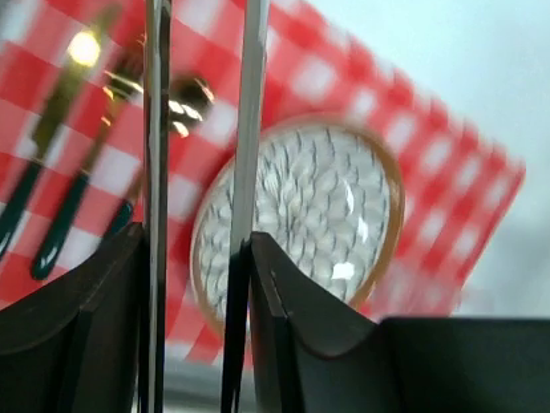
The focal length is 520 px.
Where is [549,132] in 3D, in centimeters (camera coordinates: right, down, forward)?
(30.9, -8.5, 62.0)

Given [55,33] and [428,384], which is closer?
[428,384]

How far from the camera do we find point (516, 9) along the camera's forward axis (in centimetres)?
51.7

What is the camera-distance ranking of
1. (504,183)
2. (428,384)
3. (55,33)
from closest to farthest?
(428,384) < (55,33) < (504,183)

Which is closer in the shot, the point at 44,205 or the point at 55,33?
the point at 55,33

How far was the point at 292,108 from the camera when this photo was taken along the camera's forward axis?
1.338 feet

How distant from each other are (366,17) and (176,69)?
0.569 ft

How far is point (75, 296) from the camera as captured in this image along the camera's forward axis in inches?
3.51

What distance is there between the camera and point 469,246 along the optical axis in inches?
23.68

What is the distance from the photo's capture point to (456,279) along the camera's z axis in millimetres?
612

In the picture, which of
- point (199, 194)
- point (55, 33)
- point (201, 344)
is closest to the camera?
point (55, 33)

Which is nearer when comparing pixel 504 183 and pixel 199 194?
pixel 199 194

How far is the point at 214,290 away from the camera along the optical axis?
421mm

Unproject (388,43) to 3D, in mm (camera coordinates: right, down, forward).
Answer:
(96, -139, 448)

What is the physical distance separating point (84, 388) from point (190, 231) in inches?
12.69

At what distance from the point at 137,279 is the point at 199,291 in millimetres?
273

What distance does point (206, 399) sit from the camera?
48.9cm

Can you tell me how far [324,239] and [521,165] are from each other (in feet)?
0.92

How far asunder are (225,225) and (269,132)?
0.267 feet

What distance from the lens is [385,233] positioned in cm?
48.5

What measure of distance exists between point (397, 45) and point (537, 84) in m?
0.21

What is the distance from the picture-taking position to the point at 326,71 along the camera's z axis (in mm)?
404

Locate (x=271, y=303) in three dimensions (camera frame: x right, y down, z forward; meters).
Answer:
(-0.001, 0.017, 0.092)
